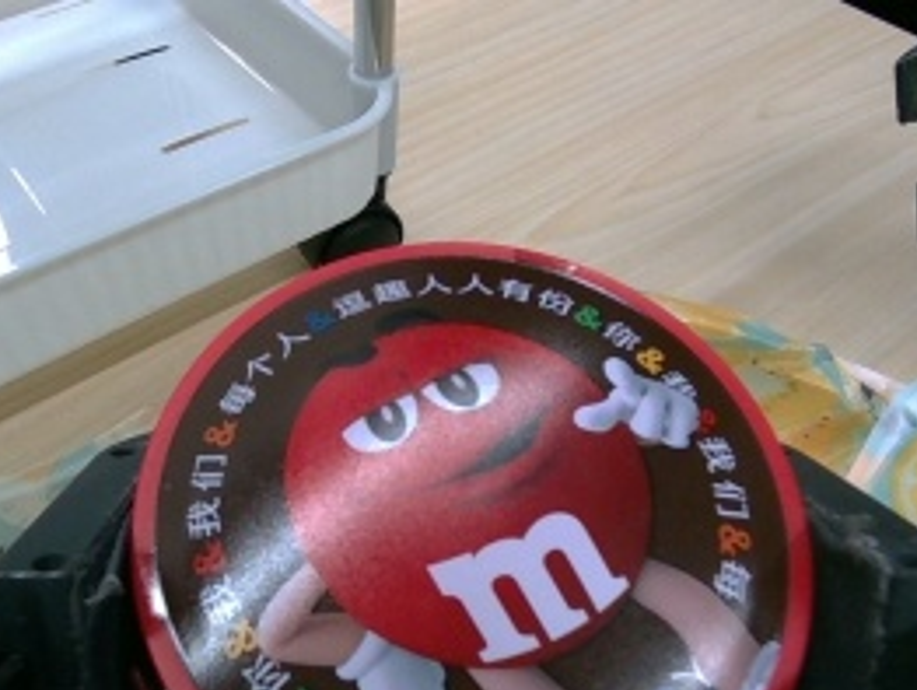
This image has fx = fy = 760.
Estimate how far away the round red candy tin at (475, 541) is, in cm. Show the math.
Actual span ≈ 6.6 cm
Edges: (134, 545), (802, 538)
Span in pixels = √((802 - 134)² + (545 - 538)²) = 668 px
Distance from the camera = focal length · actual span / span in pixels = 760 · 6.6 / 668 = 7.5 cm
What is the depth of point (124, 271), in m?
0.208
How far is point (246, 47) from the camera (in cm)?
29.8
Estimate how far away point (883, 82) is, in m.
0.389
